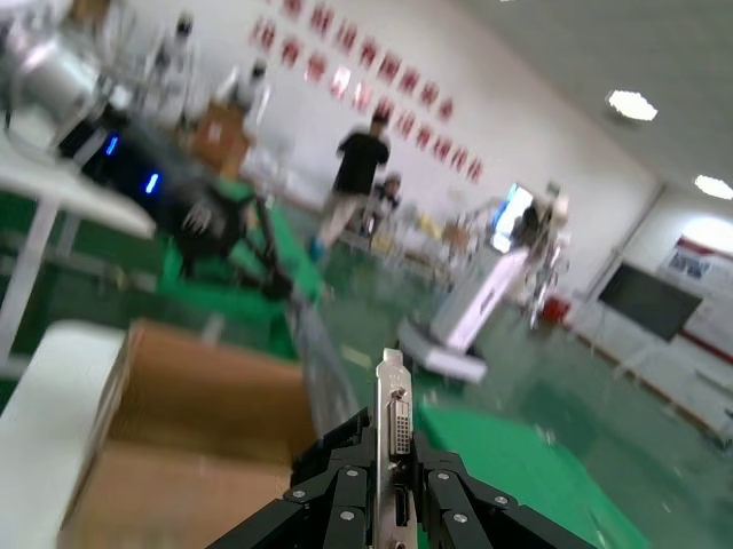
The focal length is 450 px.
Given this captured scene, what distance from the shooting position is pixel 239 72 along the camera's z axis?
5.334m

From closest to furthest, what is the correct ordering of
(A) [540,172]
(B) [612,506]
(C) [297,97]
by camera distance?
(B) [612,506] → (C) [297,97] → (A) [540,172]

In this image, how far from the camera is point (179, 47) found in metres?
5.307

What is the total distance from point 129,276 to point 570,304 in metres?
7.523

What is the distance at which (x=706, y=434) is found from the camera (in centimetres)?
590.6

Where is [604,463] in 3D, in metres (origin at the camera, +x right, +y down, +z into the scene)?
(1.947, 1.545, 3.679)

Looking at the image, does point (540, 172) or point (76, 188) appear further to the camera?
point (540, 172)

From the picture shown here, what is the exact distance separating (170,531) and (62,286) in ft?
6.708

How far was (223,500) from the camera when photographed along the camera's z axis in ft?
1.600

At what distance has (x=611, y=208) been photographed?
8.117 m

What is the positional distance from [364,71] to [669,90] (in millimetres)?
3812

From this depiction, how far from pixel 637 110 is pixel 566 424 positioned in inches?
179.66

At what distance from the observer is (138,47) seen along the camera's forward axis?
17.895ft

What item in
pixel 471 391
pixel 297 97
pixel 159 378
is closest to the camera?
pixel 159 378

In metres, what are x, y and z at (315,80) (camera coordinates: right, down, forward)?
(-0.737, -2.723, 6.175)

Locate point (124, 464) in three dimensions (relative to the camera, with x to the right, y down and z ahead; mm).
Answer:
(-237, 182, 431)

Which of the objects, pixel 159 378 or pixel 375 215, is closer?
pixel 159 378

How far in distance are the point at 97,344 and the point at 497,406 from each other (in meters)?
3.382

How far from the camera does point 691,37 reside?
4166 mm

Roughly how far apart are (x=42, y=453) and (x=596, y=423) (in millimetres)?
5015

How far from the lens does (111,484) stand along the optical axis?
43.6 centimetres

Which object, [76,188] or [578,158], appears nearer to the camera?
[76,188]

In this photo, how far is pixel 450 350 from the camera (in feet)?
11.241
